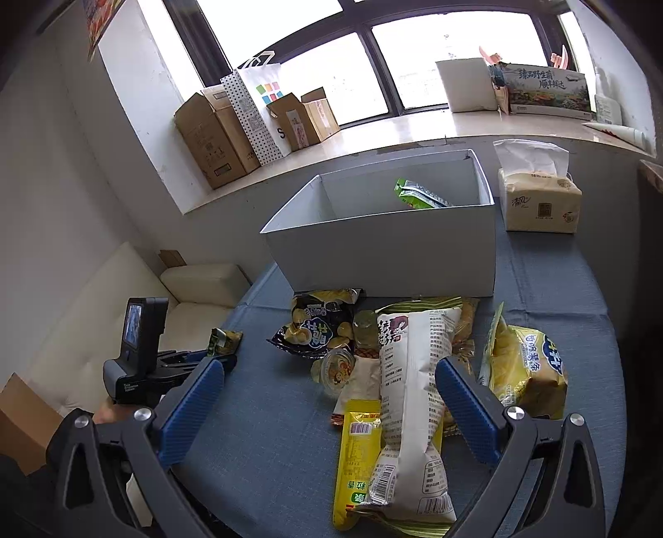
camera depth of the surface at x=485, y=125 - 386 mm.
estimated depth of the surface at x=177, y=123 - 739 mm.
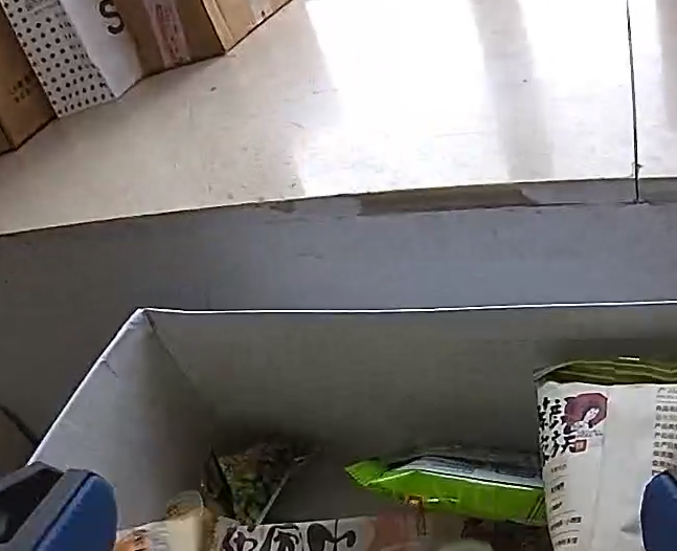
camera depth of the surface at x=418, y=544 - 261 mm.
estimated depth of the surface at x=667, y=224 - 269 mm.
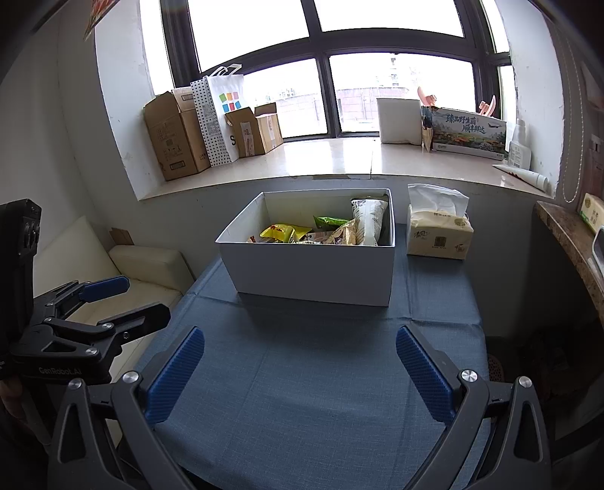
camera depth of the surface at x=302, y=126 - 985 mm.
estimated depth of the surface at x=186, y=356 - 84 mm.
